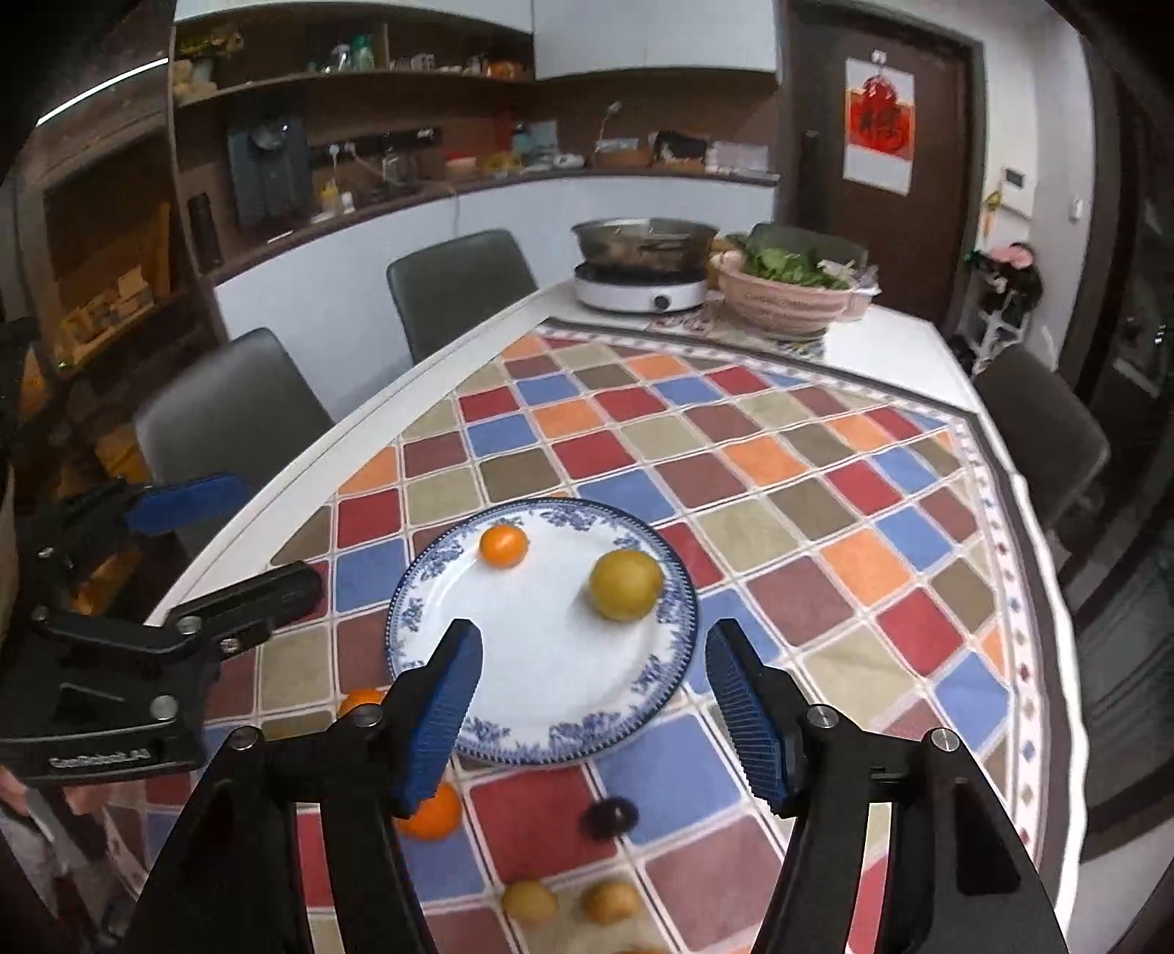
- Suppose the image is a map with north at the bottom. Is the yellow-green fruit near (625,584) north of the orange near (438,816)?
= no
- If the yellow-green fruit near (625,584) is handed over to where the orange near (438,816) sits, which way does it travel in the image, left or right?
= left
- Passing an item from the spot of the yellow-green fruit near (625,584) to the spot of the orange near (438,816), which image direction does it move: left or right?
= left
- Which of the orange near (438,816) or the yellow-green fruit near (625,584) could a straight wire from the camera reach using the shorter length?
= the orange
